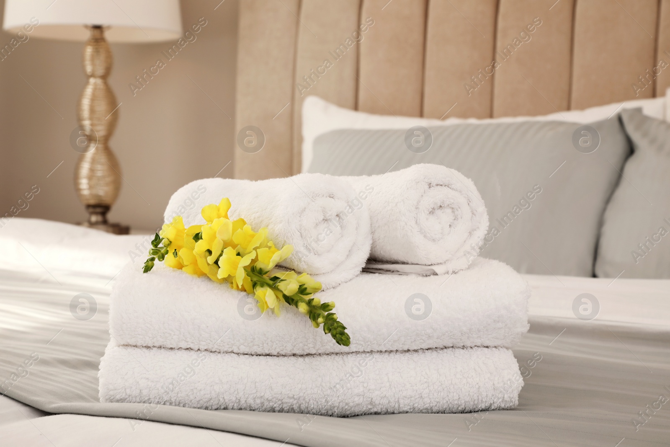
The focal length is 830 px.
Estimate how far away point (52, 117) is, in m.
1.910
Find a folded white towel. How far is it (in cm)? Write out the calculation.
Pixel: (313, 381)
Edges: (99, 374), (521, 384)
Span in the image = sqrt((521 - 99)^2 + (384 - 374)^2) = 422 px
True span ≈ 36.2 cm
Distance from the camera = focal length * true span / span in the image = 830 * 36.2 / 422 = 71.2 cm
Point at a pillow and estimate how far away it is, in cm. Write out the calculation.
Pixel: (351, 118)
Edges: (303, 126), (665, 104)
Span in the image = sqrt((665 - 303)^2 + (126 - 104)^2) = 363 px
True span ≈ 63.1 cm
Distance from the camera = focal length * true span / span in the image = 830 * 63.1 / 363 = 144.3 cm
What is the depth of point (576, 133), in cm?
117.8
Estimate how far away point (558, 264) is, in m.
1.121
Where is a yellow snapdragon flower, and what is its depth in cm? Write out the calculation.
Pixel: (243, 264)
Edges: (164, 226), (349, 338)
Span in the image = sqrt((349 - 164)^2 + (338 - 226)^2) = 216 px
True span ≈ 18.5 cm
Distance from the camera = focal length * true span / span in the image = 830 * 18.5 / 216 = 71.1 cm
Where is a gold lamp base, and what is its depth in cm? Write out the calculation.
Pixel: (97, 136)
Edges: (95, 25), (99, 228)
Span in the image = sqrt((99 - 95)^2 + (228 - 25)^2) = 203 px
True span ≈ 39.6 cm
Distance from the camera = focal length * true span / span in the image = 830 * 39.6 / 203 = 161.9 cm
